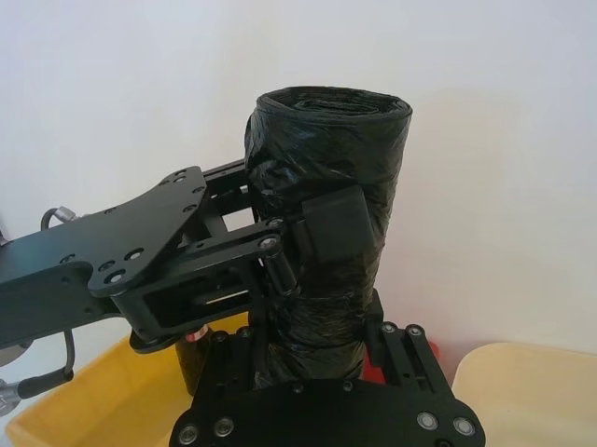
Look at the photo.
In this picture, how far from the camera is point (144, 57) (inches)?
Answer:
~16.0 in.
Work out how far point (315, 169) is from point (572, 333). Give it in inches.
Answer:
~12.4 in.
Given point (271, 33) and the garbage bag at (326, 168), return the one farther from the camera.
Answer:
Point (271, 33).
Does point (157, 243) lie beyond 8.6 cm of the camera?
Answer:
Yes.
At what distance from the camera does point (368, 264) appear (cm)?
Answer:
~13.4 cm.
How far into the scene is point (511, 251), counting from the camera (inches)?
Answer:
~11.9 in.
